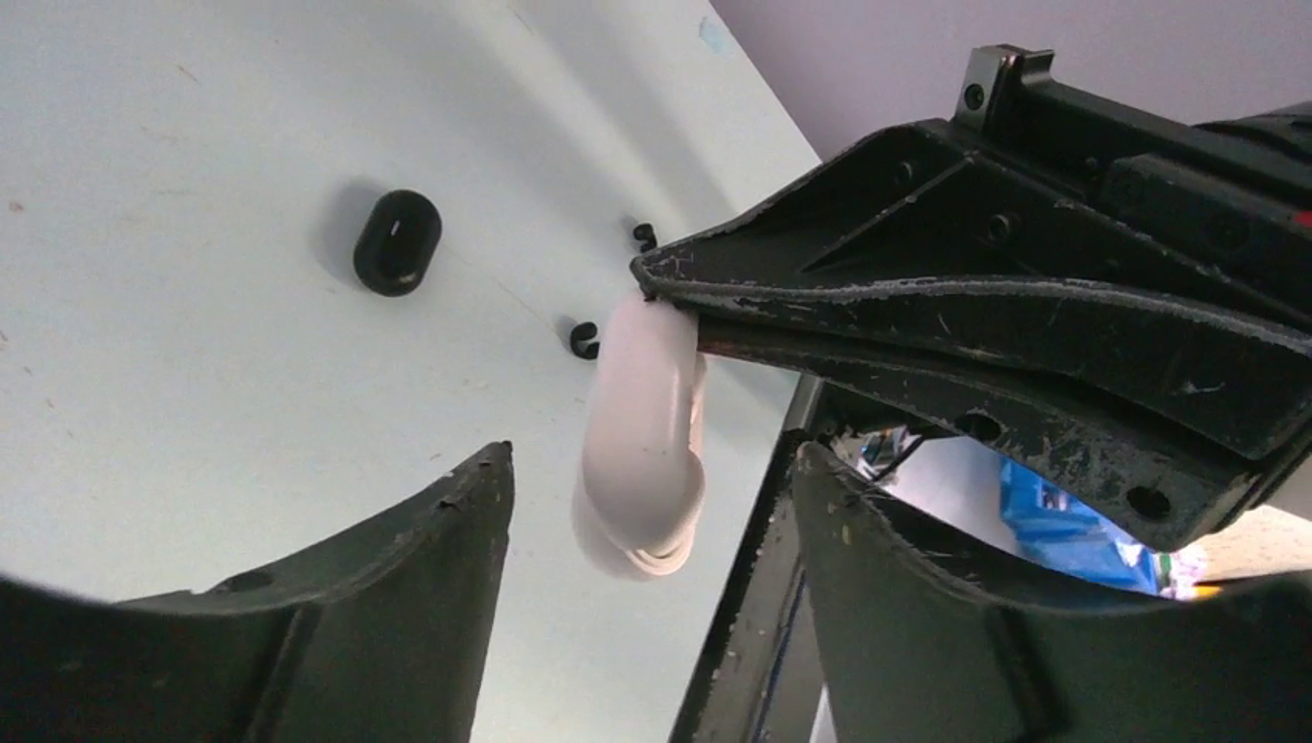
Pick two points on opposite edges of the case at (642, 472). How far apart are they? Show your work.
Actual size ≈ 6.2 cm
Edge pixels: (630, 578), (664, 301)
Size in pixels = √((664 - 630)² + (578 - 301)²) = 279 px
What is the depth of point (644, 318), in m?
0.15
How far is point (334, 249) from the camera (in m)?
0.37
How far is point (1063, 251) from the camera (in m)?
0.13
